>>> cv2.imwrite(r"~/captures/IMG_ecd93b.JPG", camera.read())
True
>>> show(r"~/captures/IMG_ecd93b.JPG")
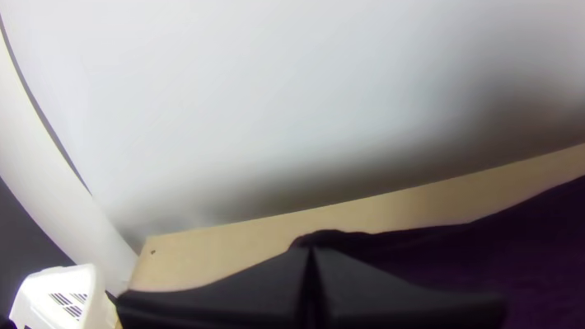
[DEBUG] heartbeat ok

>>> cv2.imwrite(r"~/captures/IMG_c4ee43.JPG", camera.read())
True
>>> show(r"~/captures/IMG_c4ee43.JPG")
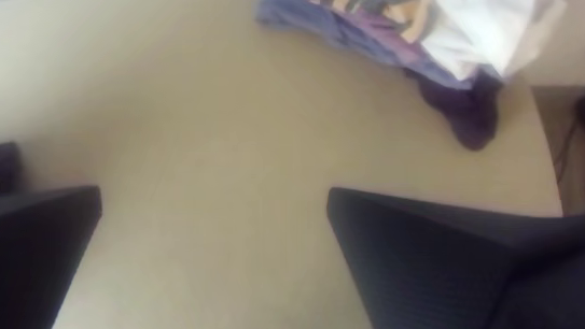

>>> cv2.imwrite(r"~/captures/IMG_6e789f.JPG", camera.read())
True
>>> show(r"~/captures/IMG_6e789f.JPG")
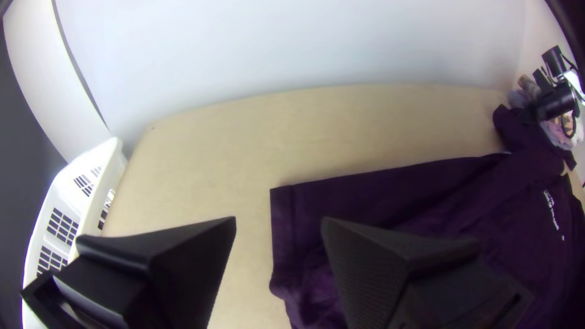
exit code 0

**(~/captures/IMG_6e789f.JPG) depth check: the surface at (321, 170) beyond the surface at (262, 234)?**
Yep

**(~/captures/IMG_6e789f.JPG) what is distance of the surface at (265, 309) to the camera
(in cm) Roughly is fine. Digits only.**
15

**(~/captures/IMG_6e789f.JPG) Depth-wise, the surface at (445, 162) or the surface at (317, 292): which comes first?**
surface at (317, 292)

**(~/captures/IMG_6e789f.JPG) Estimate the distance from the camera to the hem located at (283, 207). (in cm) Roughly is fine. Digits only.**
20

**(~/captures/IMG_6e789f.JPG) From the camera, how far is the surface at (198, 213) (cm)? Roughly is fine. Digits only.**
22

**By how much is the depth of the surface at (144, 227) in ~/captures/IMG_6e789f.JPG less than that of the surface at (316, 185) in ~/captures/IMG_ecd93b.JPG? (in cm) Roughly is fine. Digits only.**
31

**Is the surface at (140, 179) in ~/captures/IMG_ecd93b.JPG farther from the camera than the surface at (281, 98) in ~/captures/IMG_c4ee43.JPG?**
Yep

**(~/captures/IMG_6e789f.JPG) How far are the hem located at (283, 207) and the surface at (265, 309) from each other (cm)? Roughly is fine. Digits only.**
10

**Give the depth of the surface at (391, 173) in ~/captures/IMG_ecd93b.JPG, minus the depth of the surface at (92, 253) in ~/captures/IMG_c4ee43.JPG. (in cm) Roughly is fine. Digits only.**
16

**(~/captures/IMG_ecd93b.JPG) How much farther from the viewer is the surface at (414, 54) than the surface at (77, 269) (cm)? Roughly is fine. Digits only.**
9

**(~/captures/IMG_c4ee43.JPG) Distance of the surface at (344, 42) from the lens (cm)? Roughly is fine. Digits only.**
40

